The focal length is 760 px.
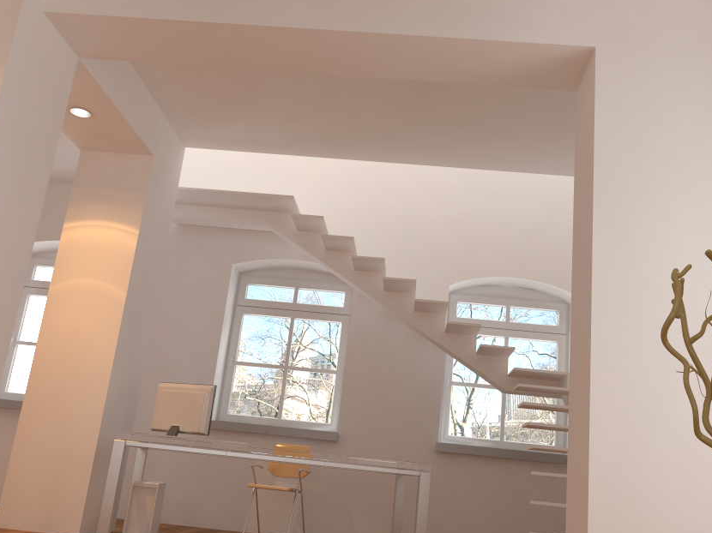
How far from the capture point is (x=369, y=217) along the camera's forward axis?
812 centimetres

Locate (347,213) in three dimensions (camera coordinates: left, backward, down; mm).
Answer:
(86, -8152, -567)

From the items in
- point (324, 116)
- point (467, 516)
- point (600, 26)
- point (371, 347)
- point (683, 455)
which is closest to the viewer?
point (683, 455)

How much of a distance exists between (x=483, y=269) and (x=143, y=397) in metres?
3.70

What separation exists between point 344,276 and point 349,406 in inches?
52.8

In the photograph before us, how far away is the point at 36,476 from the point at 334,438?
2.76m

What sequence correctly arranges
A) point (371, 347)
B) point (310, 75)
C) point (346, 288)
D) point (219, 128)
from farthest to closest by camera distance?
point (346, 288)
point (371, 347)
point (219, 128)
point (310, 75)

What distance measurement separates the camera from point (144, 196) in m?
6.26

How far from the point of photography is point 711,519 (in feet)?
11.3

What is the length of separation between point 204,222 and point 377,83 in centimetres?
279

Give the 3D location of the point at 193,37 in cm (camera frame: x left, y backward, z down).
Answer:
(96, -450, -136)

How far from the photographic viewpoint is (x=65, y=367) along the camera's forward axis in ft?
19.4

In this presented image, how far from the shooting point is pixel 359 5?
4.29 m

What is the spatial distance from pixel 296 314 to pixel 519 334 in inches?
93.9

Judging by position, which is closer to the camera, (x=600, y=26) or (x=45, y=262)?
(x=600, y=26)

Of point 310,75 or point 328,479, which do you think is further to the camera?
point 328,479

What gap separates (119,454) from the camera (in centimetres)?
531

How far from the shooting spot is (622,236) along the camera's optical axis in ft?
12.6

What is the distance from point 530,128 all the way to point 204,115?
2705mm

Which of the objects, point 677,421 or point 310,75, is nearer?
point 677,421

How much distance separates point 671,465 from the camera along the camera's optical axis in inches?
138

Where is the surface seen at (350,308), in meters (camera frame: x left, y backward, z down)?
(0.06, -8.21, 0.46)

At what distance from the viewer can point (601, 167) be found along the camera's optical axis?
3.94 m
